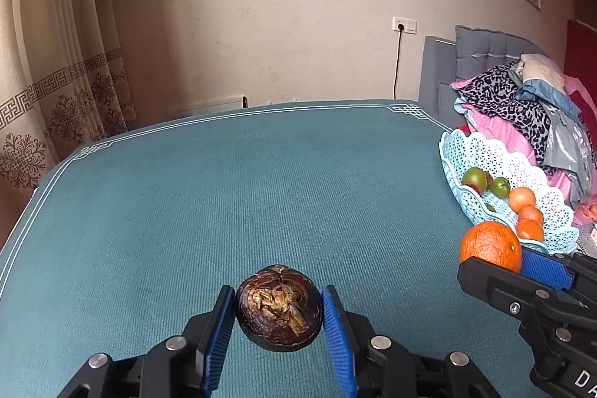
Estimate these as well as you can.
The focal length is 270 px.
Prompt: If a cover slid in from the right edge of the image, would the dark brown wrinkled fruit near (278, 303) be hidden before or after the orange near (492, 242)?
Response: after

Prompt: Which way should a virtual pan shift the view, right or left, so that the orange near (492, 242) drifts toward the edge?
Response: left

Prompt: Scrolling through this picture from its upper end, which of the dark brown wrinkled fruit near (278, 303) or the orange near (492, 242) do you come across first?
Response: the orange

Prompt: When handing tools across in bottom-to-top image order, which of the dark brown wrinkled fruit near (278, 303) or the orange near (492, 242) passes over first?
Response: the dark brown wrinkled fruit

